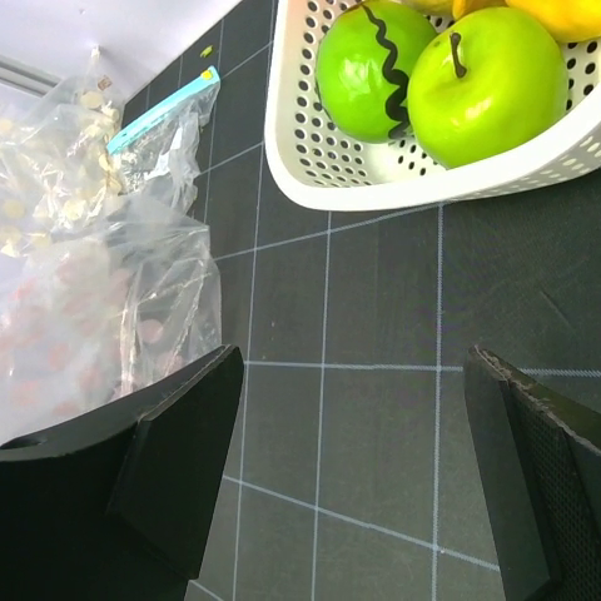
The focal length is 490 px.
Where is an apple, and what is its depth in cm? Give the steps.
Location: (487, 88)
Edge pixels: (411, 120), (558, 47)
Span in the image = √((558 − 411)² + (120 − 47)²) = 164 px
Actual span ≈ 7.4 cm
Distance from the camera = focal length × actual span ÷ span in the image = 490 × 7.4 ÷ 164 = 22.1 cm
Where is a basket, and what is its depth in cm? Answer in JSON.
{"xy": [328, 172], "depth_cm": 32.5}
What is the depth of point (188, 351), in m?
0.53
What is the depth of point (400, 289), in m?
0.34
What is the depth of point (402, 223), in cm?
34.4
